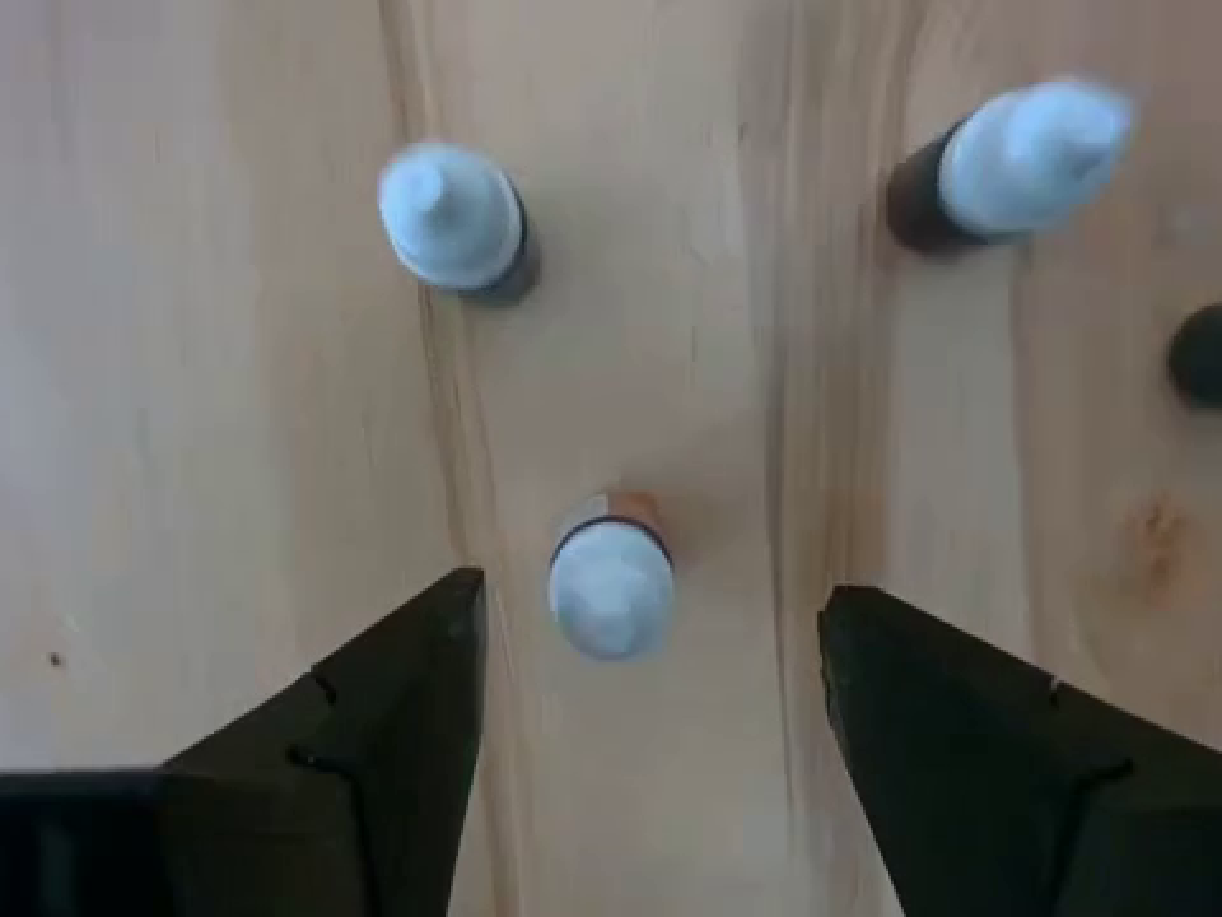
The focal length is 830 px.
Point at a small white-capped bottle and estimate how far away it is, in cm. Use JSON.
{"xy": [1019, 164], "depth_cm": 9.8}
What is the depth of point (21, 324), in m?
0.145
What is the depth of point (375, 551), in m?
0.148
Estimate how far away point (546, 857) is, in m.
0.155
